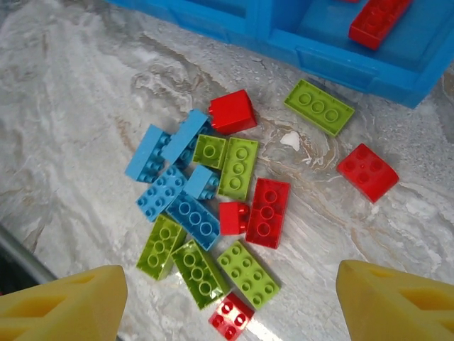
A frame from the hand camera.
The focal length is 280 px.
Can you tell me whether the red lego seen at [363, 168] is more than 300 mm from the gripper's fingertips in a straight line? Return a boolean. false
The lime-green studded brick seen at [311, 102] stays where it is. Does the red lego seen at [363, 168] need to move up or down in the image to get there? up
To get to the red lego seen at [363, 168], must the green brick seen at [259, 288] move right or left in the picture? right
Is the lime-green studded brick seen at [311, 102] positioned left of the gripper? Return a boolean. false
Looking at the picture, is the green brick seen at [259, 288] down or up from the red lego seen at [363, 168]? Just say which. down
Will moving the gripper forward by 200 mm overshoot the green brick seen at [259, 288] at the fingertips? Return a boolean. true
